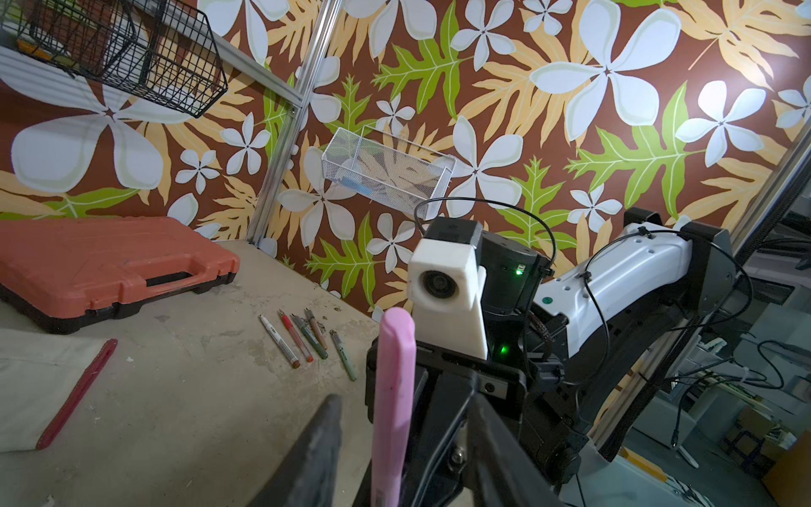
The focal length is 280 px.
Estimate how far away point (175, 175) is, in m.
0.567
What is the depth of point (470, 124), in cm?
66.7
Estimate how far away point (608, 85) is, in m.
0.589
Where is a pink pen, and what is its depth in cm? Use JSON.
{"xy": [395, 342], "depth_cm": 8.8}
